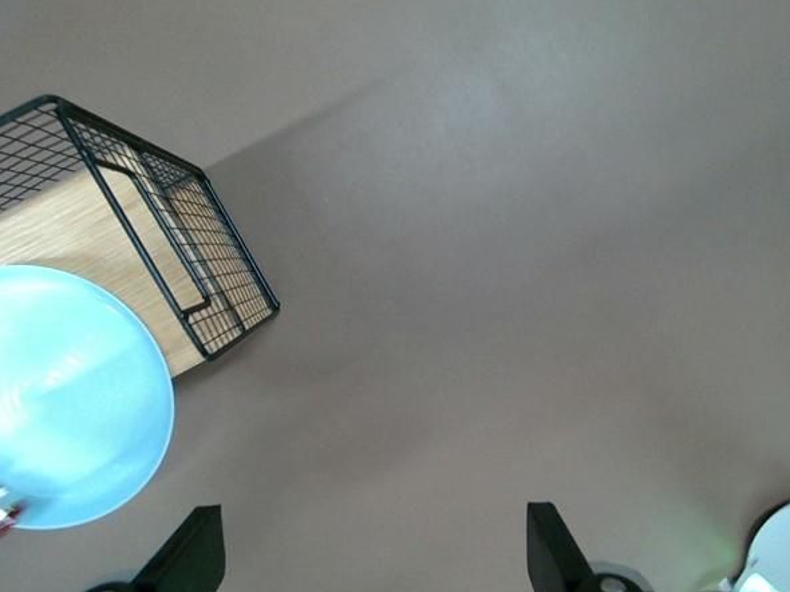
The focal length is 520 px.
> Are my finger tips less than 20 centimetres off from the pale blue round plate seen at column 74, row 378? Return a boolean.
False
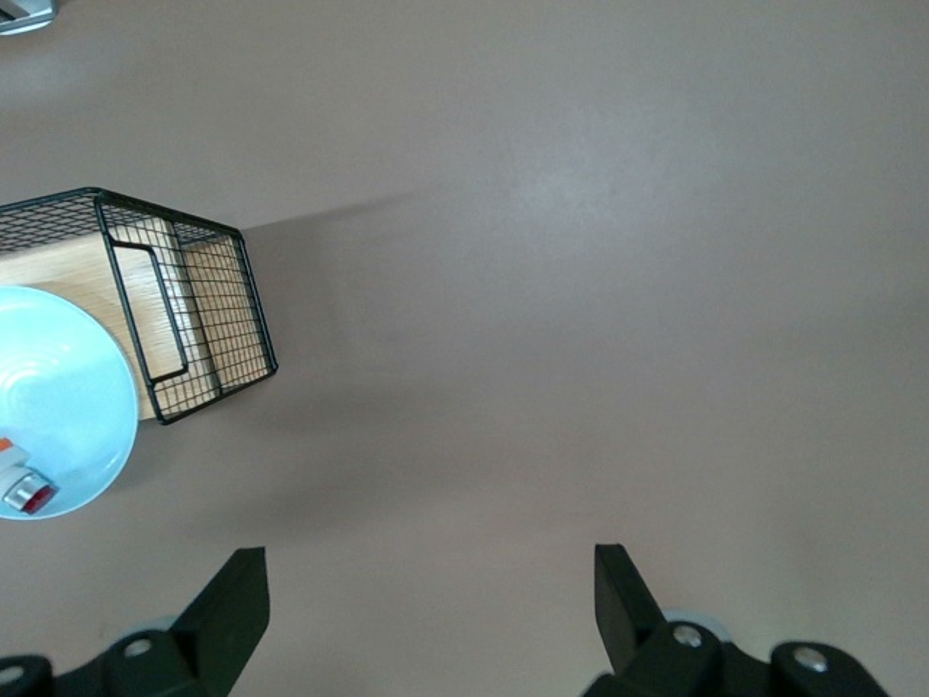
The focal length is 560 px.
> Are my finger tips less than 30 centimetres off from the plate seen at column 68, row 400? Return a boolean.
False
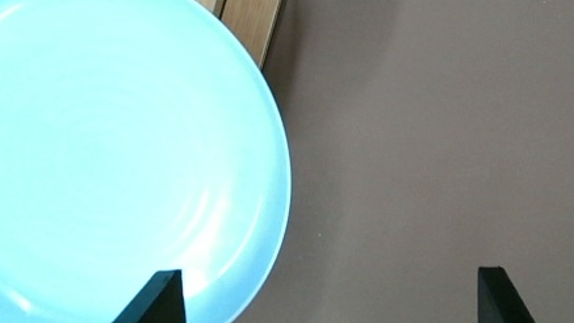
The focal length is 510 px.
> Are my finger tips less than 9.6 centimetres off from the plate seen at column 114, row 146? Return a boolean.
False
